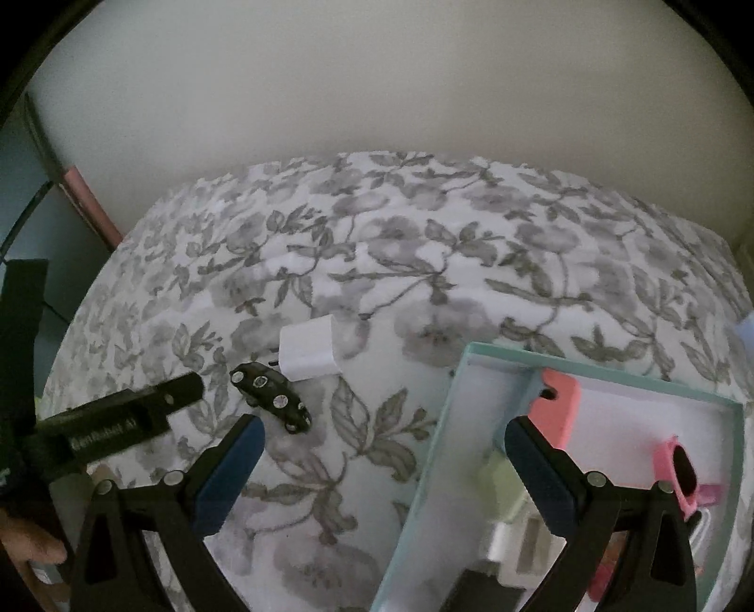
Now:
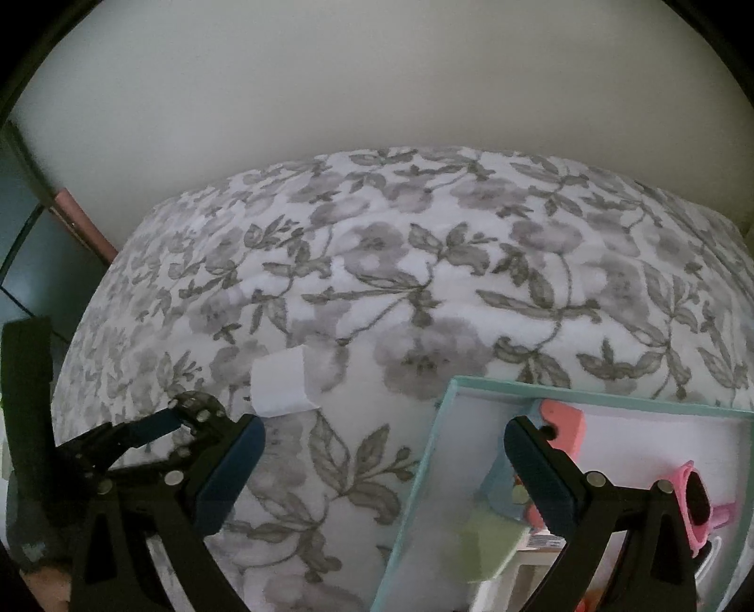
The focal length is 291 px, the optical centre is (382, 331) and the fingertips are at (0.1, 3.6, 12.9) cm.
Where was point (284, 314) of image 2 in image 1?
[310, 290]
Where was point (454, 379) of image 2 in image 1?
[469, 345]
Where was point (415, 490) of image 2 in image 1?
[431, 452]
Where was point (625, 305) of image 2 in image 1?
[615, 300]
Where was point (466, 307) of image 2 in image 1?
[477, 291]
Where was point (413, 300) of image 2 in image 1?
[431, 282]
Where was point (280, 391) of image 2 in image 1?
[306, 356]
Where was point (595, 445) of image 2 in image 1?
[589, 415]
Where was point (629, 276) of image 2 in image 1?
[619, 276]
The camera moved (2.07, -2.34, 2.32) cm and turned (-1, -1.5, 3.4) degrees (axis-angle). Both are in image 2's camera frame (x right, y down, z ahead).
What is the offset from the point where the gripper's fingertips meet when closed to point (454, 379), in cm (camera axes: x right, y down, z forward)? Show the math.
In image 1: (469, 345)
Lens distortion: small
Without the rotation = (469, 345) rotated by (1, 1.5, -3.4) degrees = (478, 335)
Disparity in y = 335 − 379 = -44 px
Pixels from centre = 335 − 331 = 4 px
Depth = (focal length × move down − pixels from centre × move ahead) / disparity = (291 × (-2.34) − 4 × 2.32) / (-44) = (-680.94 − 9.28) / (-44) = -690.22 / (-44) = 15.7 cm
Right of the camera ≈ 4.1 cm
Down from the camera ≈ 2.7 cm
From the fingertips = (right, down, depth) − fingertips = (4.1, 2.7, 15.7) − (0.1, 3.6, 12.9) = (4.0, -0.9, 2.8) cm
Would closing now pinch that exact spot? no
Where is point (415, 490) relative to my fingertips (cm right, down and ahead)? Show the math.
In image 1: (431, 452)
Lens distortion: too large to triangulate
Depth ≈ 12.7 cm
Right of the camera ≈ 1.6 cm
Down from the camera ≈ 7.8 cm
From the fingertips = (right, down, depth) − fingertips = (1.6, 7.8, 12.7) − (0.1, 3.6, 12.9) = (1.5, 4.2, -0.2) cm
Would closing now pinch that exact spot? no
